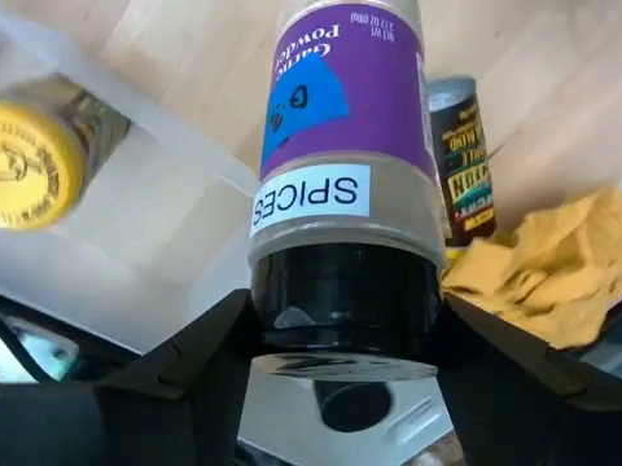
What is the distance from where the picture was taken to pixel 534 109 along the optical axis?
0.968 feet

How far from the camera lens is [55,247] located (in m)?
0.28

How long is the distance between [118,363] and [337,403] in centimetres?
17.3

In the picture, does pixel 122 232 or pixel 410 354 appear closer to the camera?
pixel 410 354

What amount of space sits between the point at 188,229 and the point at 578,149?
29.0 cm

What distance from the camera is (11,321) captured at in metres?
0.27

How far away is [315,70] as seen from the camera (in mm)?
105

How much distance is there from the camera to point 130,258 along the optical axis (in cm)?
29.3

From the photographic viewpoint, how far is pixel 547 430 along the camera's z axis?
6.2 cm

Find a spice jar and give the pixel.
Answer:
(345, 117)

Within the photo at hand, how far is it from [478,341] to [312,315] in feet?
0.10

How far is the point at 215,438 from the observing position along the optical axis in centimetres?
7.4

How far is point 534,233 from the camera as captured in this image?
0.965 ft

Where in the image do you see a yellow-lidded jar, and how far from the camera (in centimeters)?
(8, 163), 14.6 centimeters

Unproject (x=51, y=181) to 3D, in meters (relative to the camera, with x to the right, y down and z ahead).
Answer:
(-0.098, -0.019, 0.152)

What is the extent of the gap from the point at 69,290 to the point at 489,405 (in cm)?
29.8

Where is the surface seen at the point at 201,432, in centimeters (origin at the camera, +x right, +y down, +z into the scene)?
(-1.8, 3.2, 6.6)

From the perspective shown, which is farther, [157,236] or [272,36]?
[157,236]

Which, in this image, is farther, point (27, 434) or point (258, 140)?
point (258, 140)
